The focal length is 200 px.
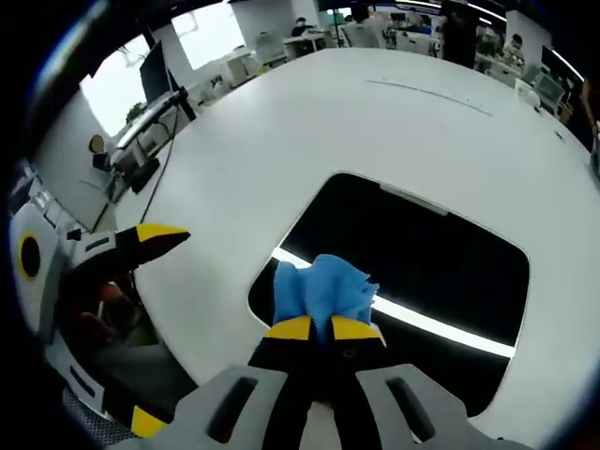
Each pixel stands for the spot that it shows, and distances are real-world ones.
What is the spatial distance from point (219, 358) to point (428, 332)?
0.547 feet

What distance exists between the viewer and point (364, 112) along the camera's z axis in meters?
0.266

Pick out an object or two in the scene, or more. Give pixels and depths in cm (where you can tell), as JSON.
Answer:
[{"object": "mirror", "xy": [422, 253]}, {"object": "cloth", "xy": [323, 288], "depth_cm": 11.1}]

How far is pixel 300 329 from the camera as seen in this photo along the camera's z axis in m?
0.087

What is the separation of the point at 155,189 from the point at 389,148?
0.415 m

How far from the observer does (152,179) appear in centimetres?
32.8

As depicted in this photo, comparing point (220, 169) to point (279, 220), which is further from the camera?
point (220, 169)

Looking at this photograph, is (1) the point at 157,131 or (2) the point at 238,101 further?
(1) the point at 157,131

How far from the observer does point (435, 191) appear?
0.551ft

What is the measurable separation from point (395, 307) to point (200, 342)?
16.9cm

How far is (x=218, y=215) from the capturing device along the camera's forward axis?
0.211 meters

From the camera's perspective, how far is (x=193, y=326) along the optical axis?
147 mm

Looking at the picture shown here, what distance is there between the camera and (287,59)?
236.8 cm

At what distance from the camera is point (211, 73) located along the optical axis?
298.2 cm

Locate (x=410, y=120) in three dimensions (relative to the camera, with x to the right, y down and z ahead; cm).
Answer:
(14.7, -16.2, 23.8)

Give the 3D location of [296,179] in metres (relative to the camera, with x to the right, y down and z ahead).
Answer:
(-0.017, -0.054, 0.212)

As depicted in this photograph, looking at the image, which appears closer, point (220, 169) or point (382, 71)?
point (220, 169)

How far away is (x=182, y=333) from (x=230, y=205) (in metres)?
0.151
